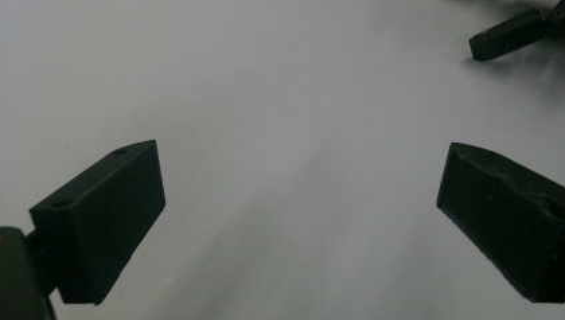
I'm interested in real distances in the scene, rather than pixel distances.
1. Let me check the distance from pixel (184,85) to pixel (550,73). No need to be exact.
28 cm
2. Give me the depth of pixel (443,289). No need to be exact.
14 cm
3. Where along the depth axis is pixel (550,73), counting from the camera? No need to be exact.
23 cm
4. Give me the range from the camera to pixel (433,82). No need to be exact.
21 cm
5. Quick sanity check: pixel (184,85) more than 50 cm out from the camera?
no
